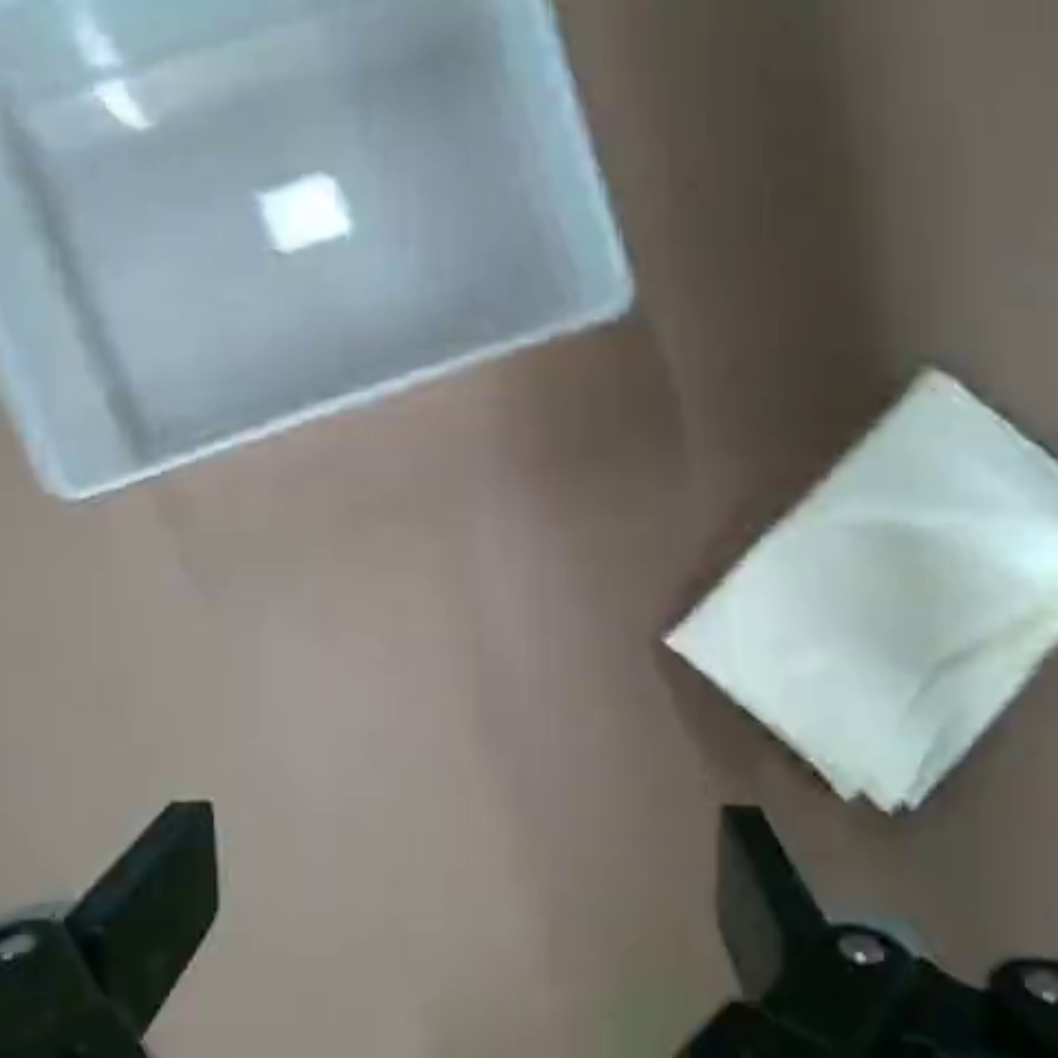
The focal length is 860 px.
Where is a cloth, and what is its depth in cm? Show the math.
Pixel: (889, 618)
Edge pixels: (782, 737), (1054, 461)
Size in pixels = √((1054 − 782)² + (737 − 461)²) = 388 px
Physical size ≈ 24.9 cm
Depth = focal length × physical size ÷ size in pixels = 860 × 24.9 ÷ 388 = 55.2 cm
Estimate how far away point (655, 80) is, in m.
0.512
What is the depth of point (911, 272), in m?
0.544
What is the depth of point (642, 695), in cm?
58.1
